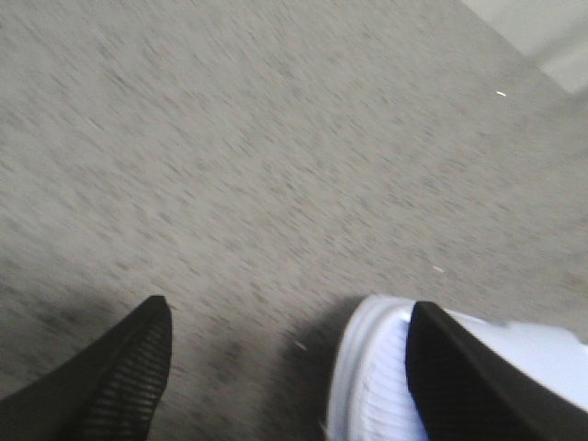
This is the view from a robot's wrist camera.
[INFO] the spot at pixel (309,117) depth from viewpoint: 0.246 metres
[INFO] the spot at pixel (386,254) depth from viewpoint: 0.239 metres
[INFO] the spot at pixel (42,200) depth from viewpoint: 0.149 metres
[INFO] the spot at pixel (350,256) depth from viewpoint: 0.223 metres
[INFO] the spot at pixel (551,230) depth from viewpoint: 0.371 metres
